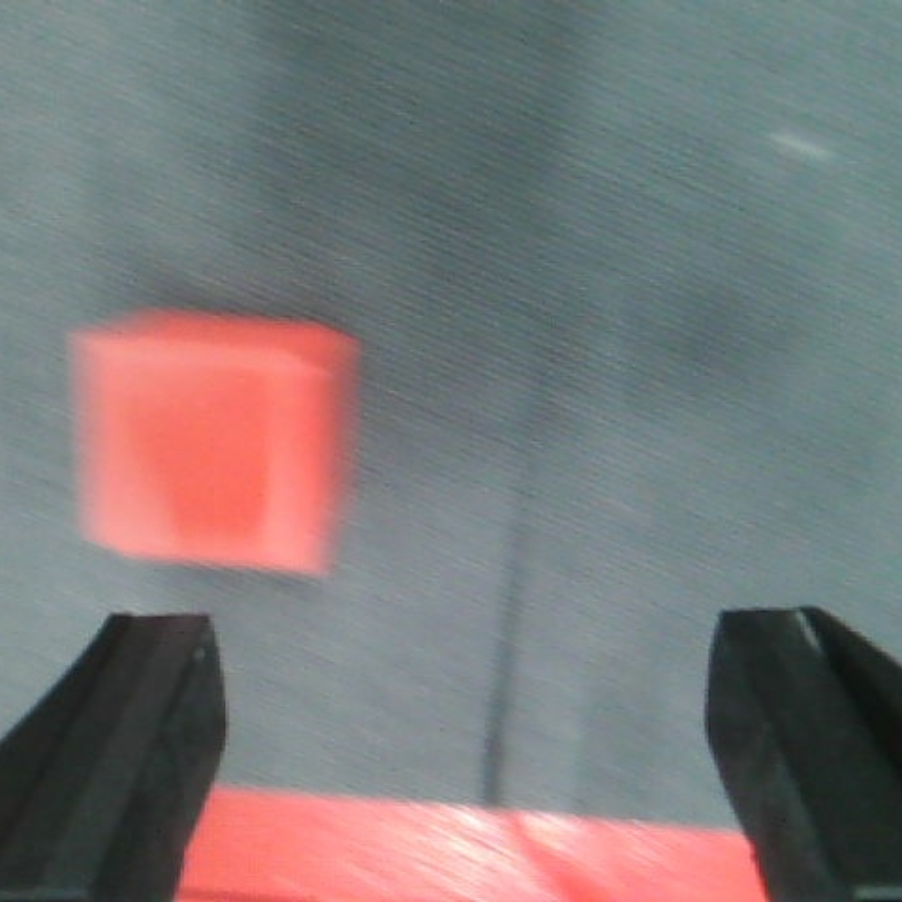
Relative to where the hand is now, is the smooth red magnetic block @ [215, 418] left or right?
left
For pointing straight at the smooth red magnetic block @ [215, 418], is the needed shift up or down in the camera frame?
up
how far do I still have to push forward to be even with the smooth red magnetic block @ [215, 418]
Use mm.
32
